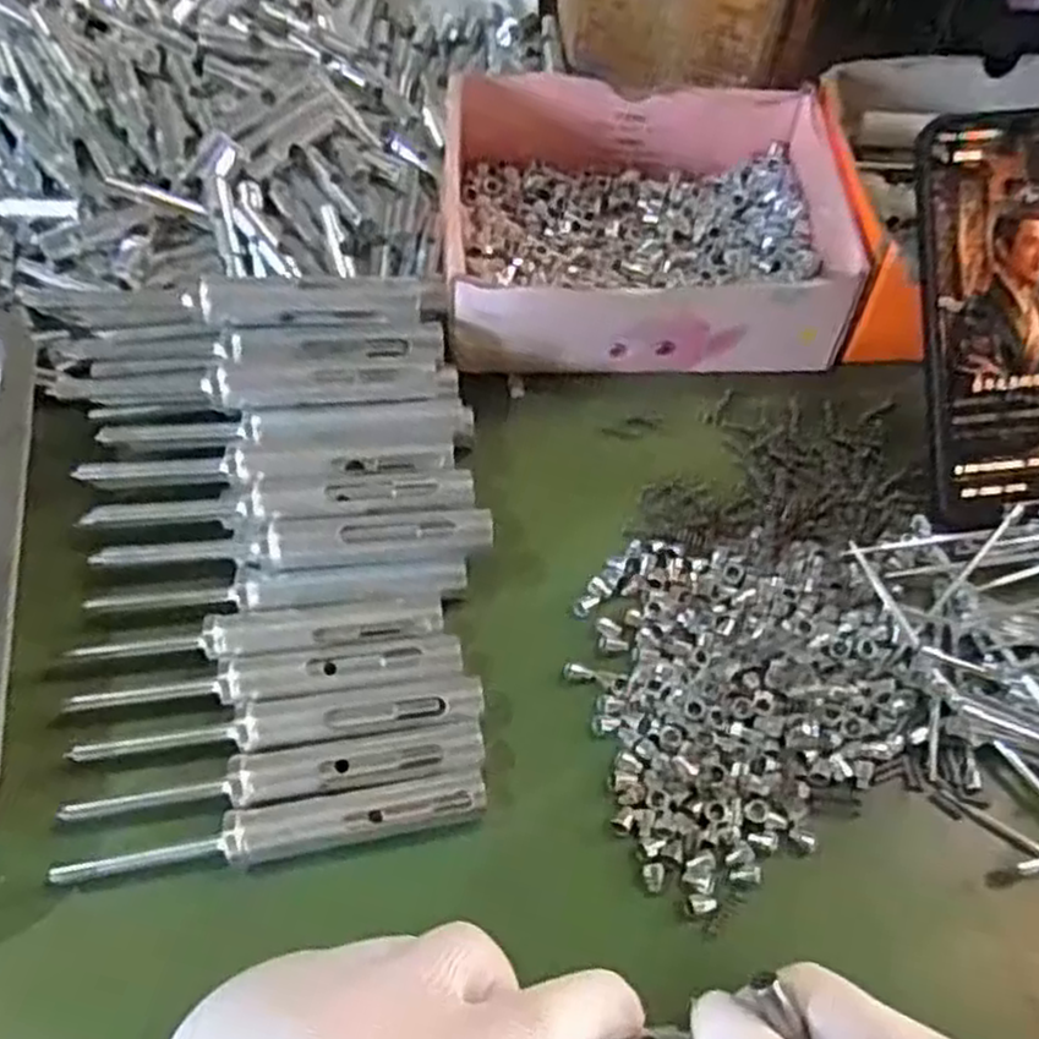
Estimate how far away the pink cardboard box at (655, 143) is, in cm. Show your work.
Edge pixels: (441, 225), (859, 225)
Actual span ≈ 19.7 cm
Span in pixels = 859 − 441 = 418 px
Focal length ≈ 920 px
Distance from the camera = focal length × actual span ÷ span in pixels = 920 × 19.7 ÷ 418 = 43.4 cm
